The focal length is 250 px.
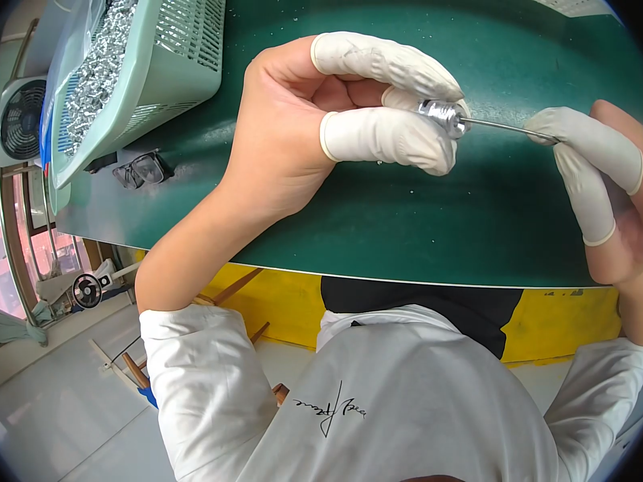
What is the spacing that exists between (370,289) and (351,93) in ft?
1.226

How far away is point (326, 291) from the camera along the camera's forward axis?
508 mm

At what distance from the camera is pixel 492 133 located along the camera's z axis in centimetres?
12.7

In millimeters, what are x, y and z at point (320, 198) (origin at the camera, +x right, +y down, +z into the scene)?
(-1, -32, 186)

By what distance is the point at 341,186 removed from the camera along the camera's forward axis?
0.178 m

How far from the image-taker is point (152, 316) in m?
0.232

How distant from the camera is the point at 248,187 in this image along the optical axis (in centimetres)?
11.6

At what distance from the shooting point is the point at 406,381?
0.868ft

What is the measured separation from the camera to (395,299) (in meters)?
0.431

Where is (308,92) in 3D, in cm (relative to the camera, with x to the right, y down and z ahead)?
(-0.5, -7.2, 10.3)

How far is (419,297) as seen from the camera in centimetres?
41.8

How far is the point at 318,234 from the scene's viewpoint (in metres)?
0.194

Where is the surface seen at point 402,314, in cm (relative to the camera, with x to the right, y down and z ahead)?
(14.9, 13.5, 42.1)
